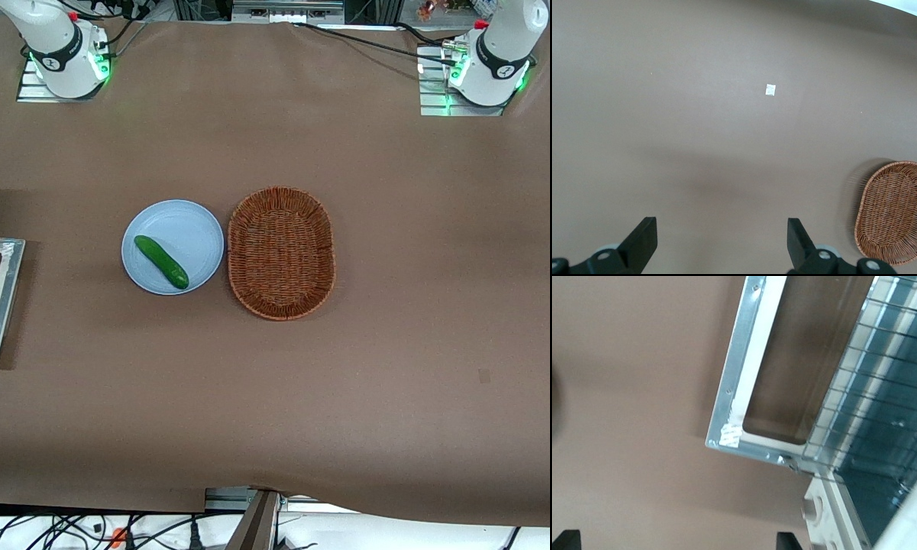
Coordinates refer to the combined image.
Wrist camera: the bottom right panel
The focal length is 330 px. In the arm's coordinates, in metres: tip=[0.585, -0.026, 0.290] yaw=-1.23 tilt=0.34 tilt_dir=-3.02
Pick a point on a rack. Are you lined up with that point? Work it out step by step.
Rack: pixel (895, 384)
Spot straight below the gripper: (716, 356)
Offset right in the picture ≈ 0.206 m
Offset up in the picture ≈ -0.019 m
Picture right, in the arm's axes = (cos(yaw), sin(yaw)) = (cos(-1.23), sin(-1.23)) = (0.334, -0.942)
Picture up, in the arm's axes = (-sin(yaw), cos(yaw)) = (0.942, 0.334)
Move = offset right × picture right + offset up × picture up = 0.206 × (0.334, -0.942) + (-0.019) × (0.942, 0.334) = (0.051, -0.200) m
Goal = tip + move = (0.585, -0.026) + (0.051, -0.200) = (0.636, -0.226) m
Distance to move = √(0.051² + (-0.200)²) = 0.206 m
Lined up (within 0.02 m)? 0.206 ≥ 0.02, so no
